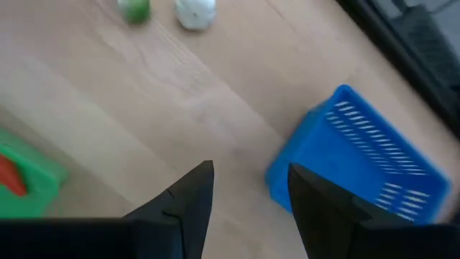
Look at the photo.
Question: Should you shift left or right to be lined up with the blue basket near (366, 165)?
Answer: Easy: right.

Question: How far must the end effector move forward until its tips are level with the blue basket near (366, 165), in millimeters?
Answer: Around 136mm to go.

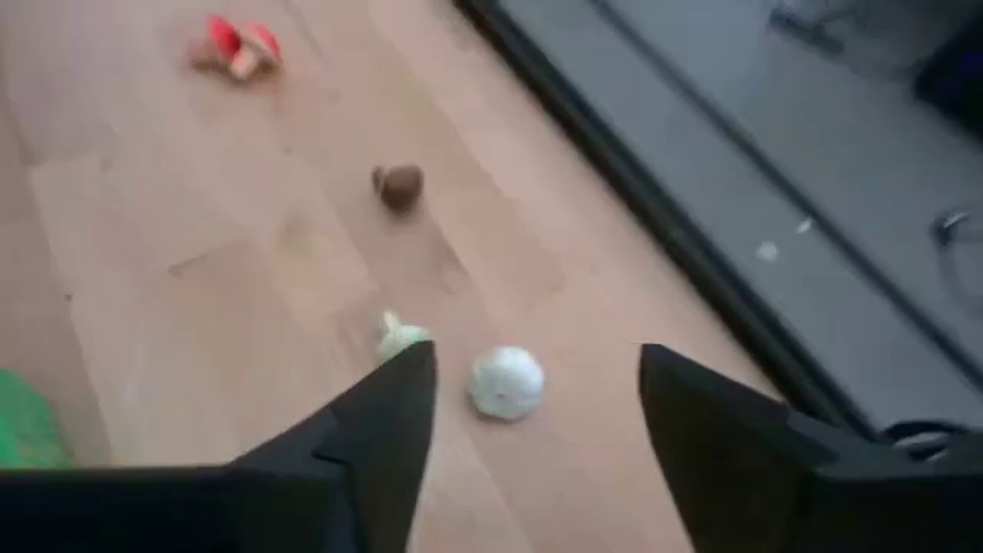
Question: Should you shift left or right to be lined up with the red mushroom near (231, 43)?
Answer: Easy: left.

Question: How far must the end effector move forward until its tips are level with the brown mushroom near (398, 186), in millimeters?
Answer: Around 183mm to go.

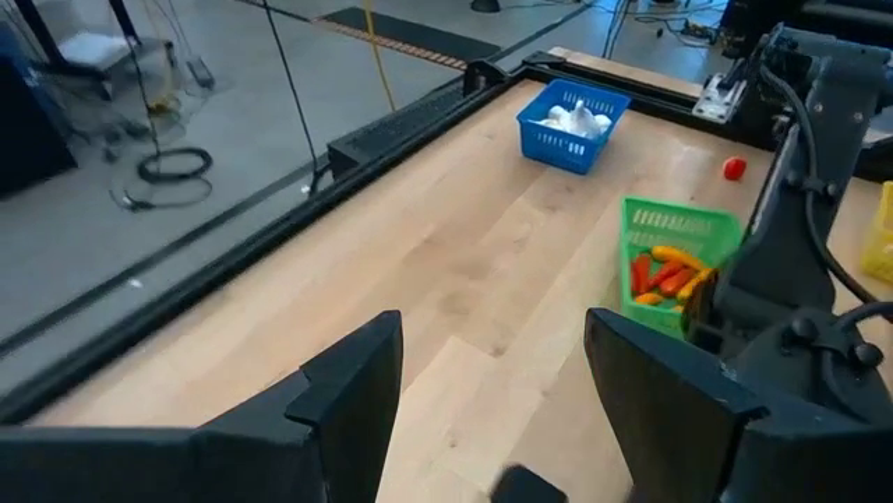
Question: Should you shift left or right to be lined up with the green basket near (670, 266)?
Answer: Easy: right.

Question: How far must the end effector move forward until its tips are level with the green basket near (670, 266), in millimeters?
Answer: Around 324mm to go.

